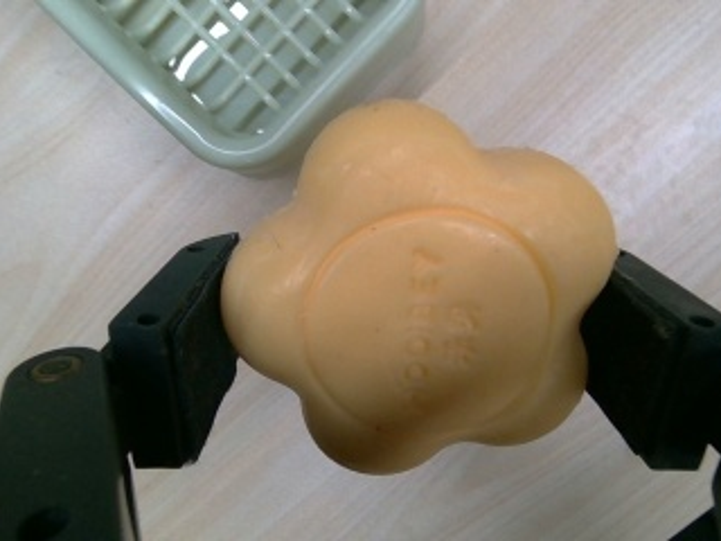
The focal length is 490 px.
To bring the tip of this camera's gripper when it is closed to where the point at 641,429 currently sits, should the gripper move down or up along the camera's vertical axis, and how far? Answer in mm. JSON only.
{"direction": "down", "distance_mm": 23}

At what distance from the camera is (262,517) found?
0.617 ft

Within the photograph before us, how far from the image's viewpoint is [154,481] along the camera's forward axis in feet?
0.61

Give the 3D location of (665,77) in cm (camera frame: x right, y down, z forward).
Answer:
(10.0, -6.3, 15.8)

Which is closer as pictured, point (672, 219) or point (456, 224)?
point (456, 224)

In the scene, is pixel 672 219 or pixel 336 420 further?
pixel 672 219

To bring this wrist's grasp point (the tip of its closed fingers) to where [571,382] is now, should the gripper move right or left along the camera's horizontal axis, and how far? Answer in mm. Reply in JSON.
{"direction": "right", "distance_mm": 27}

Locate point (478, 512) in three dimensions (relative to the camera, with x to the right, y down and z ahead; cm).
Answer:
(4.5, 9.2, 18.4)

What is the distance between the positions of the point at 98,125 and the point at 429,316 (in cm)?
14.7

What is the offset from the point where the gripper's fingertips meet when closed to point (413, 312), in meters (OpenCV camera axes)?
(-0.004, 0.004, -0.038)

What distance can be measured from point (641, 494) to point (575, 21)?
6.72 inches

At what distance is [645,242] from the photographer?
6.54 inches

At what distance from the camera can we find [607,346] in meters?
0.09

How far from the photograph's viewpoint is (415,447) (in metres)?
0.08

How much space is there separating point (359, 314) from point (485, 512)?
0.15 m

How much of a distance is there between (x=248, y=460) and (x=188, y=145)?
117mm

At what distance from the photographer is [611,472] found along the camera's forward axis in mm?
180

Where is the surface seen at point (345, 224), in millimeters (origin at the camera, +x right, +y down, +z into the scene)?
(-2, -7, 73)

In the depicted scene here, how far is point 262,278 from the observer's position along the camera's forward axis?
0.257 ft

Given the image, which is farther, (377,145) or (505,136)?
(505,136)

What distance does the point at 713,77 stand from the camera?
0.516 feet

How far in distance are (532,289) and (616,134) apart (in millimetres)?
116

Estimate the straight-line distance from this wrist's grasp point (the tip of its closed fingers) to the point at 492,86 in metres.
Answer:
0.09

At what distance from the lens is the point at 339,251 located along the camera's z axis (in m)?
0.07

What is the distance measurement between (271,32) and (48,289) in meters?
0.12
